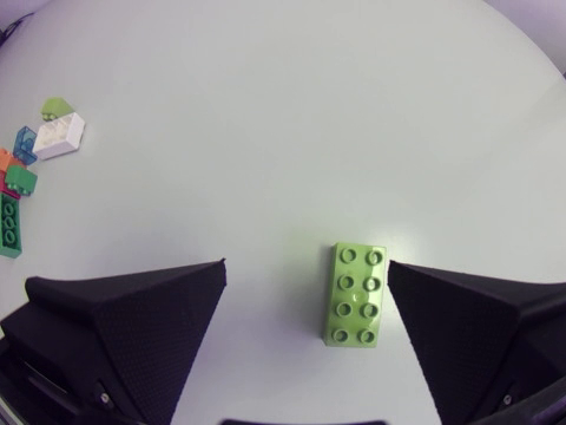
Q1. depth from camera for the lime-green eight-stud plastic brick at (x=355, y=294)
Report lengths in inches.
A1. ~5.7 inches

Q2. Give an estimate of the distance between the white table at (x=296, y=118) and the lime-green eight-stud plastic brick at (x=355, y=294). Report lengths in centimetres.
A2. ~13.5 centimetres

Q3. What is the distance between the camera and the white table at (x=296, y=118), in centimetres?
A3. ~19.9 centimetres

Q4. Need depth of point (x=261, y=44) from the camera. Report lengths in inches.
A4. ~8.8 inches

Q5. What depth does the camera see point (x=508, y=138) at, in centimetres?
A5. ~19.3 centimetres

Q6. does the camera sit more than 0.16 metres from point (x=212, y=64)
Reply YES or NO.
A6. YES

